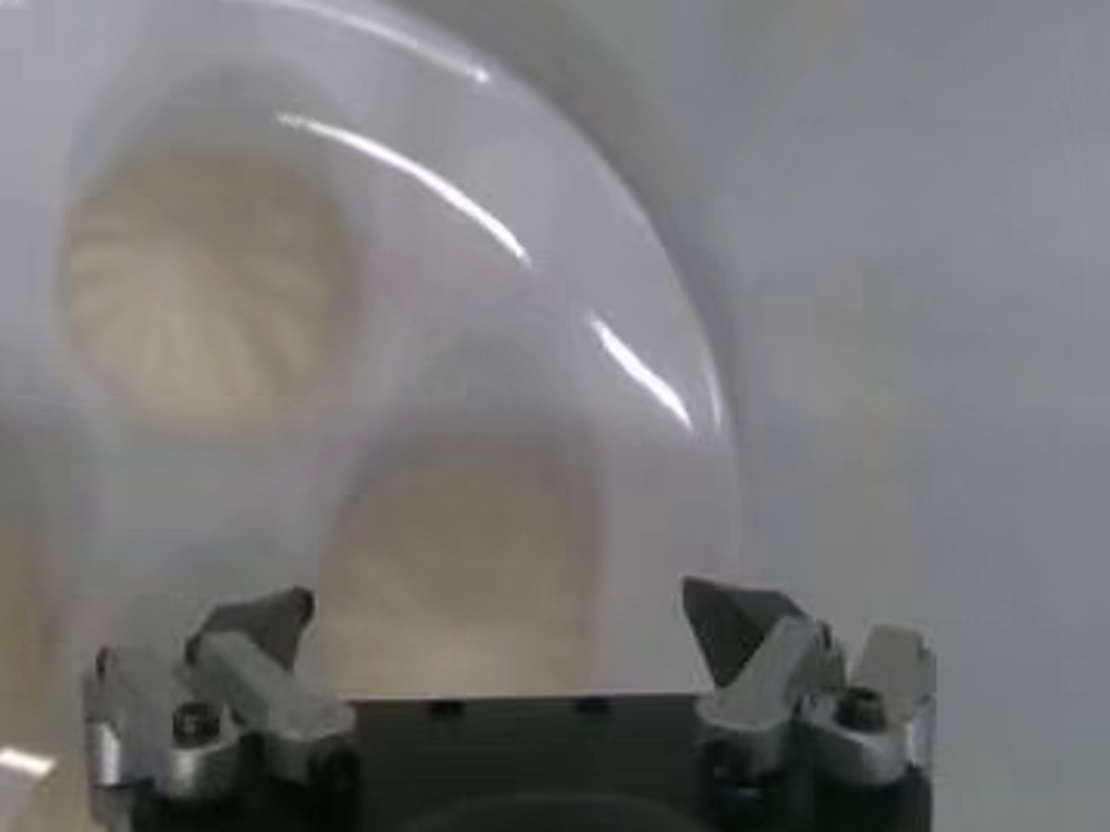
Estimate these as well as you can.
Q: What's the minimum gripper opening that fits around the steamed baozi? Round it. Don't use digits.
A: Eight centimetres.
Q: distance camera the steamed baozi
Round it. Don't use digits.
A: Twenty-seven centimetres.
